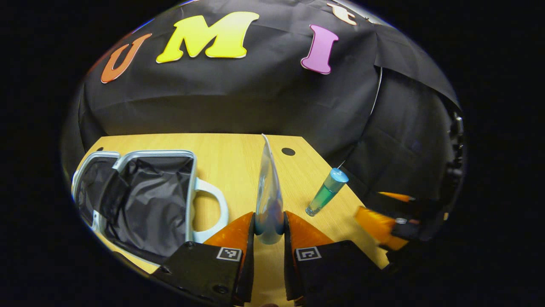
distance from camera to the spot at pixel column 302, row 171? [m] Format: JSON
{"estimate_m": 0.429}
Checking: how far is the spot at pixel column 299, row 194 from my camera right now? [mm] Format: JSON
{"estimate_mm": 340}
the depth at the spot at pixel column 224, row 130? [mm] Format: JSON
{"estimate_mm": 525}
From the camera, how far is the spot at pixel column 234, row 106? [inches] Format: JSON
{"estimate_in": 18.6}
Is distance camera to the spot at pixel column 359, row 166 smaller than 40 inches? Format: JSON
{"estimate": true}
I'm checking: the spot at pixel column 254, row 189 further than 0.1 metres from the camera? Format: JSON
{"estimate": true}
